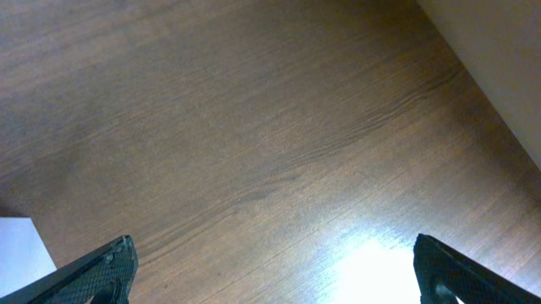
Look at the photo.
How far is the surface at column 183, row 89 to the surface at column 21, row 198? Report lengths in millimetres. Around 233 mm.
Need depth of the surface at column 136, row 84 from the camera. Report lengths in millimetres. Depth: 378 mm.
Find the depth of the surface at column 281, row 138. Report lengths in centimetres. 39.4 cm or so.
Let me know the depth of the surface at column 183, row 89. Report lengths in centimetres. 38.8 cm or so.
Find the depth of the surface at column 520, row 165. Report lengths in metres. It's roughly 0.452 m from the lens.
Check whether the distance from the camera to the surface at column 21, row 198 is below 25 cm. No.
